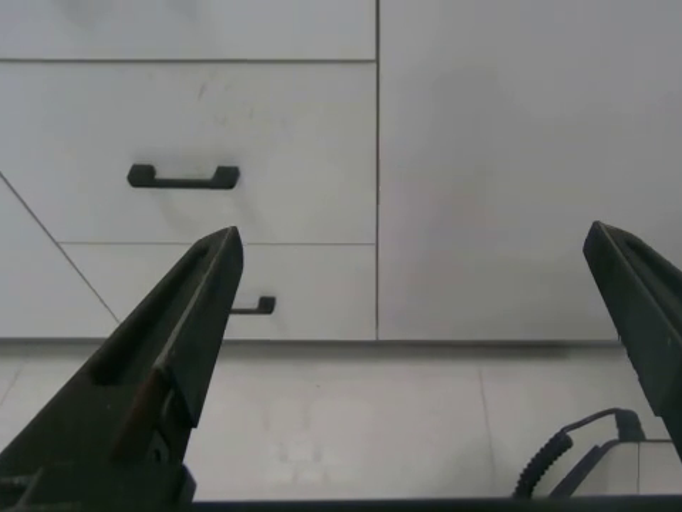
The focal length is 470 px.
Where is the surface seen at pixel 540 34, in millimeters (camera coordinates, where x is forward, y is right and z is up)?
(348, 155, 172)

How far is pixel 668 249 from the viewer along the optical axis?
53.6cm

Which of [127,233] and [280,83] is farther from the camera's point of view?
[127,233]

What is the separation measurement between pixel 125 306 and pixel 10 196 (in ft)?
0.686

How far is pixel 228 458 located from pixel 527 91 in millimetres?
657

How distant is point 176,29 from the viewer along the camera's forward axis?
1.215 feet

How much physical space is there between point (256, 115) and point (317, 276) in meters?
0.240

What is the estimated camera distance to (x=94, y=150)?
1.535ft

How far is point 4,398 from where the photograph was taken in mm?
808

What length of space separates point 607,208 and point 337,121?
1.020 feet

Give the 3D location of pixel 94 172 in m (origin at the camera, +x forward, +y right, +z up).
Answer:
(0.491, -0.247, 0.084)

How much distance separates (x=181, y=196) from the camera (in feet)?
1.669

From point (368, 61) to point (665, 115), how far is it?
0.273 m

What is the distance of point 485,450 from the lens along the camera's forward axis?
27.77 inches

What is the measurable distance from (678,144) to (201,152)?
460 millimetres

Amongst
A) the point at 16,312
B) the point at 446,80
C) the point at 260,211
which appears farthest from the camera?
the point at 16,312

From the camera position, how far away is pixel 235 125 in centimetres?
43.5

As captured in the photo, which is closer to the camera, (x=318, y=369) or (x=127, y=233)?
(x=127, y=233)

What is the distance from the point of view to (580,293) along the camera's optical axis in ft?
2.029

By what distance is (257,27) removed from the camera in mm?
364

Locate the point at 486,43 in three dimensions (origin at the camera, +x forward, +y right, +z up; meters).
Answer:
(0.358, 0.115, 0.168)

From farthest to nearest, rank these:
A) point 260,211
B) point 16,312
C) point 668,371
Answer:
point 16,312 > point 260,211 > point 668,371

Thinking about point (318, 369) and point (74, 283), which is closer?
point (74, 283)
